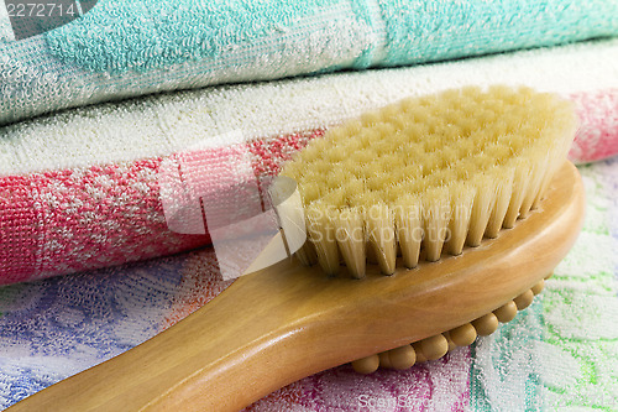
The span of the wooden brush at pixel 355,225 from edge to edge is 8.1 centimetres.
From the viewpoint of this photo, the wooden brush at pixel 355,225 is 28.4 centimetres away.
